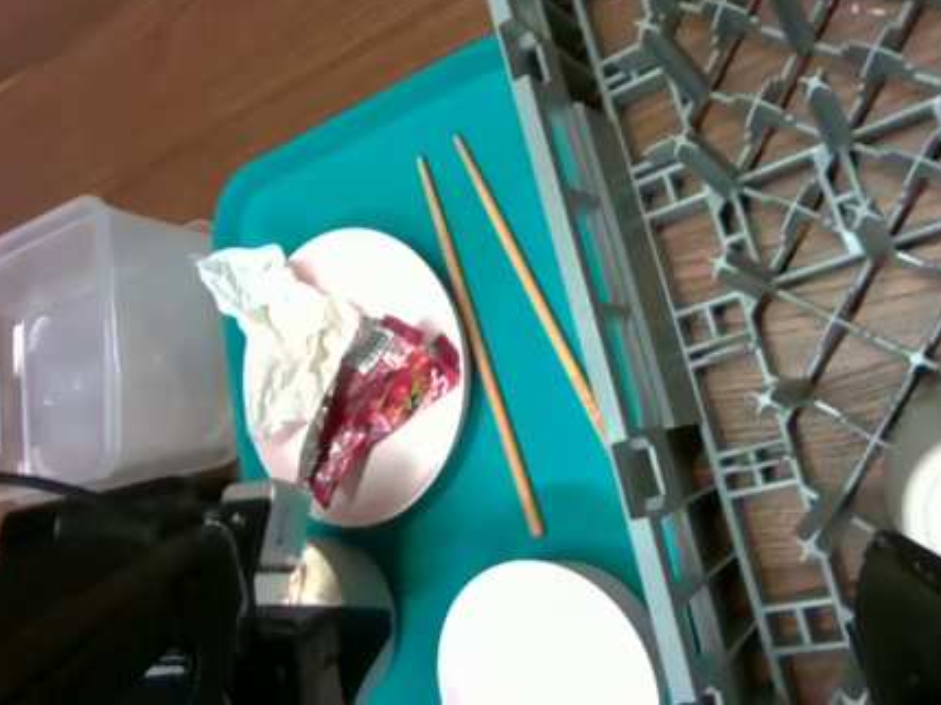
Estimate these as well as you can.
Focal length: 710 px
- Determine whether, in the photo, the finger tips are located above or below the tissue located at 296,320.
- below
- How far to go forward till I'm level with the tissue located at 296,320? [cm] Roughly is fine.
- 35 cm
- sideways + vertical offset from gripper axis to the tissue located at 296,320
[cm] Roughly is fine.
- 17 cm left; 13 cm down
